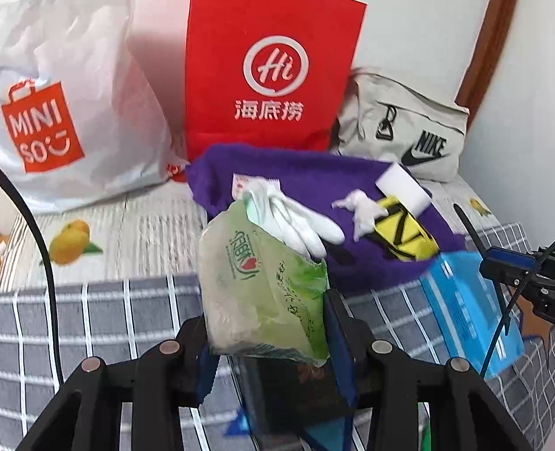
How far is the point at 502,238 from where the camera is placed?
0.397 meters

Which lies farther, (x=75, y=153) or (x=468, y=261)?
(x=468, y=261)

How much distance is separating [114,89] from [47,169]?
4.47 inches

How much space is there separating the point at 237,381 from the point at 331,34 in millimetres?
400

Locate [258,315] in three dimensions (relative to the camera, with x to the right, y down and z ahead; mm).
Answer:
(-6, 30, 86)

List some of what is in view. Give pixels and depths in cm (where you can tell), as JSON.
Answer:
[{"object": "red paper bag", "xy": [270, 67], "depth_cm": 30.0}, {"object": "green tissue pack", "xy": [266, 291]}, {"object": "grey checked blanket", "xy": [64, 319], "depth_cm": 17.7}]

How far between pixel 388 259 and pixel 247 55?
30.4 cm

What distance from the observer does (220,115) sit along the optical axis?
1.103ft

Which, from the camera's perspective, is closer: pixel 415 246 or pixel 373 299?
pixel 373 299

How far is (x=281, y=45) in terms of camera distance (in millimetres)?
281

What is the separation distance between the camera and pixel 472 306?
0.224 metres

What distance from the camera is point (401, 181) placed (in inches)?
14.82

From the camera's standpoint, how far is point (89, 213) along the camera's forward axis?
0.916 ft

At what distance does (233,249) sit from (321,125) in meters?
0.336

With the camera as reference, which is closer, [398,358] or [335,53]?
[398,358]

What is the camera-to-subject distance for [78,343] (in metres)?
0.173

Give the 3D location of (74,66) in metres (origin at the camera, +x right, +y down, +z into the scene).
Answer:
(-0.175, -0.138, 0.153)

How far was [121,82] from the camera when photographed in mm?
201
